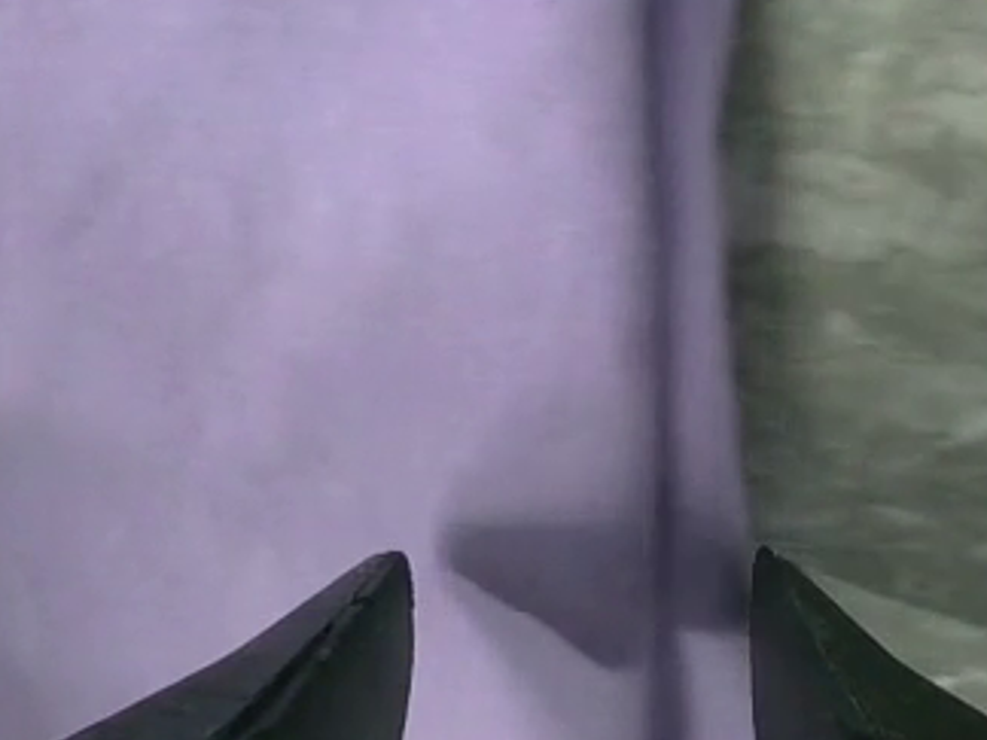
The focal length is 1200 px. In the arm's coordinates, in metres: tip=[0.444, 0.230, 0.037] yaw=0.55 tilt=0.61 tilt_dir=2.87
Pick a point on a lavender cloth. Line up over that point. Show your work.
Lavender cloth: pixel (172, 120)
Where the gripper would land: (584, 575)
Gap right in the picture ≈ -0.057 m
Gap up in the picture ≈ 0.053 m
Picture right, in the arm's axes = (cos(yaw), sin(yaw)) = (cos(0.55), sin(0.55)) = (0.853, 0.523)
Picture up, in the arm's axes = (-sin(yaw), cos(yaw)) = (-0.523, 0.853)
Move = gap right × picture right + gap up × picture up = -0.057 × (0.853, 0.523) + 0.053 × (-0.523, 0.853) = (-0.076, 0.015) m
Goal = tip + move = (0.444, 0.230) + (-0.076, 0.015) = (0.368, 0.245) m
Length of the move = √((-0.076)² + 0.015²) = 0.077 m
Already lined up (within 0.02 m)? 0.077 ≥ 0.02, so no
